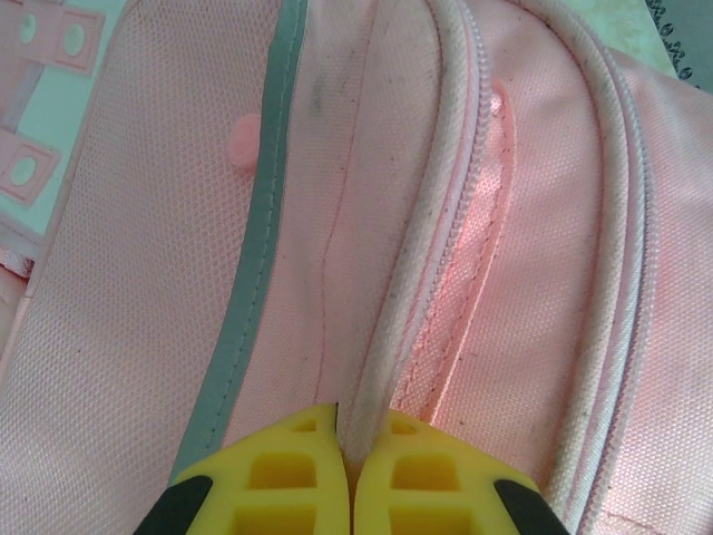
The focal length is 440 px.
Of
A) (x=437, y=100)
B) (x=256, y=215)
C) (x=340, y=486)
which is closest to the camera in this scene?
(x=340, y=486)

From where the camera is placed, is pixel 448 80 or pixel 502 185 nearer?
pixel 448 80

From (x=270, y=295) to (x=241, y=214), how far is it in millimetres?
26

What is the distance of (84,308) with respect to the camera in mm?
138

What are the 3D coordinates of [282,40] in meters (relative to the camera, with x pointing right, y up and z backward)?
(-0.019, 0.064, -0.122)

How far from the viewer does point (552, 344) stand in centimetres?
10.0

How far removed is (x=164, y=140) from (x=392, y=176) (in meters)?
0.086

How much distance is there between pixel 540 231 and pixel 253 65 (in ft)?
0.303

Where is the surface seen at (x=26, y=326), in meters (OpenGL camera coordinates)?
(-0.102, -0.017, -0.136)

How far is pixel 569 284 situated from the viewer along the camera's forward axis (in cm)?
10.2

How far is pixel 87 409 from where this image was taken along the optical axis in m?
0.132

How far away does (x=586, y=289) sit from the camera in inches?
3.99

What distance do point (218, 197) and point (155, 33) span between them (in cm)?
5.7

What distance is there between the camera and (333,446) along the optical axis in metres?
0.073

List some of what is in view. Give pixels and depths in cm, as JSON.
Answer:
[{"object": "backpack", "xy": [134, 290], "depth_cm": 13.6}]

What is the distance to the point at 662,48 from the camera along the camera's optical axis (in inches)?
19.30

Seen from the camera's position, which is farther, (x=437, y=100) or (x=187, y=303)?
(x=187, y=303)

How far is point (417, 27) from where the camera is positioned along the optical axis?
3.46 inches
